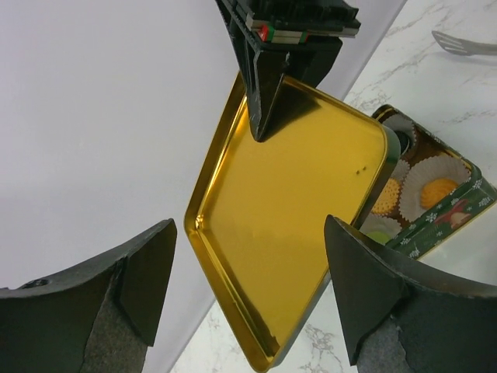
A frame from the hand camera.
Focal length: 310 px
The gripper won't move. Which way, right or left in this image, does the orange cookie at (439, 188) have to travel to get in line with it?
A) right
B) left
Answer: B
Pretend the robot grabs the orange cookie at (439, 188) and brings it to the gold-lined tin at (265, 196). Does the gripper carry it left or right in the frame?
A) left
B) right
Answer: A
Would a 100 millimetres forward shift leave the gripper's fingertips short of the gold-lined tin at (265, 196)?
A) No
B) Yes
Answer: A
